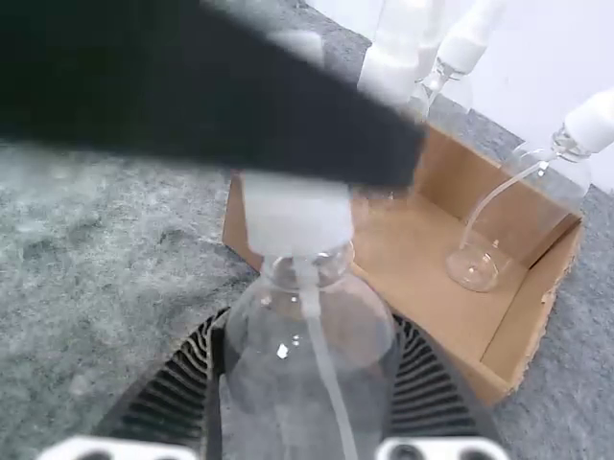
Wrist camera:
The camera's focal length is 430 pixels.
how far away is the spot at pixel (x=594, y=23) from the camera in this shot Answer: Somewhere near 369 mm.
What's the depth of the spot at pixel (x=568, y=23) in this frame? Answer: About 381 mm.
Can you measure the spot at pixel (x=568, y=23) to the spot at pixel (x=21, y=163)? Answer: That's roughly 439 mm.
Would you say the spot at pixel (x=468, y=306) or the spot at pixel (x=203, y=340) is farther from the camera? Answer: The spot at pixel (x=468, y=306).
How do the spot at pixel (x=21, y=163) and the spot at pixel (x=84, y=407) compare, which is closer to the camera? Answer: The spot at pixel (x=84, y=407).
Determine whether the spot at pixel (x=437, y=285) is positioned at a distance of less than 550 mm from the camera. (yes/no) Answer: Yes
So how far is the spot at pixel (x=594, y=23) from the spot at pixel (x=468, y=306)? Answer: It's about 285 mm.
